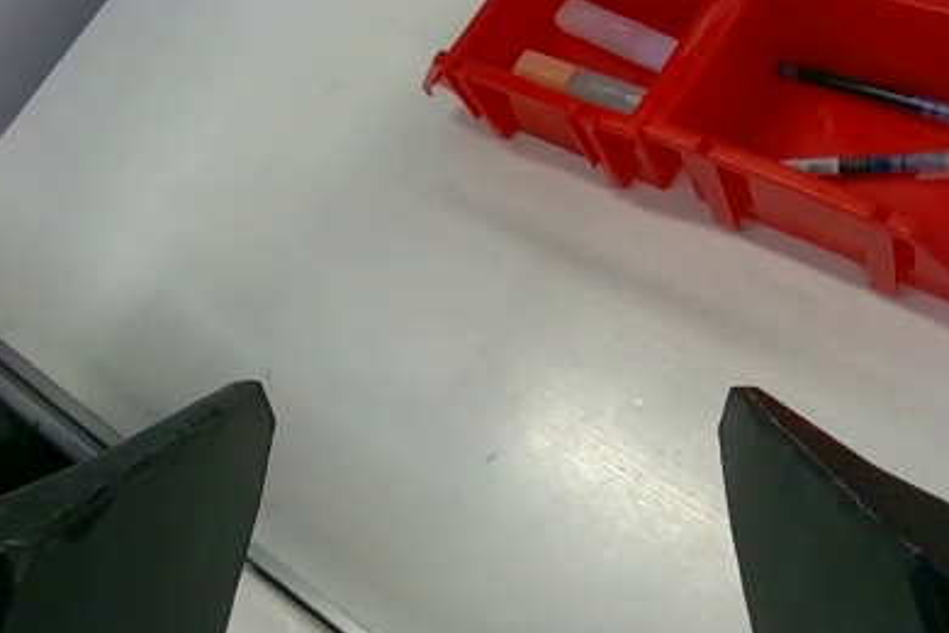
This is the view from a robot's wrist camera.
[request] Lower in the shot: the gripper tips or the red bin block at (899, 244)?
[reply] The gripper tips.
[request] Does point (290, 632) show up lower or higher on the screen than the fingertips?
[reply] Lower.
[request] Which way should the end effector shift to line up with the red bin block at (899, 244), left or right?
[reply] Right.
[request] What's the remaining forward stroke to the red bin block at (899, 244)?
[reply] Approx. 20.1 centimetres.
